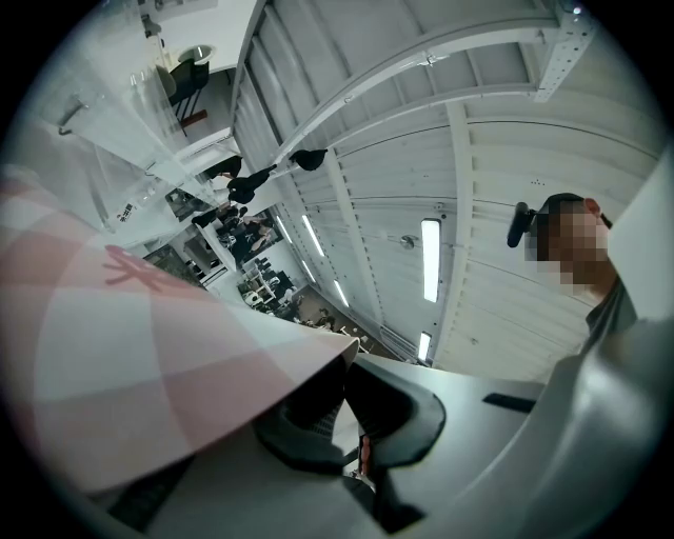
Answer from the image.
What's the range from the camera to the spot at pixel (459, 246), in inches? 55.9
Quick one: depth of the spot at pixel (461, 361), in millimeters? 2174
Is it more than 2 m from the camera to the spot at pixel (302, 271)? Yes
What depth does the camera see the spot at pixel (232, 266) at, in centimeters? 167.2
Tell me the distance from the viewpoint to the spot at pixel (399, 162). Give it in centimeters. 152.2
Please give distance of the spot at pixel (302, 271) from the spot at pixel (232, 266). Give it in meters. 2.032
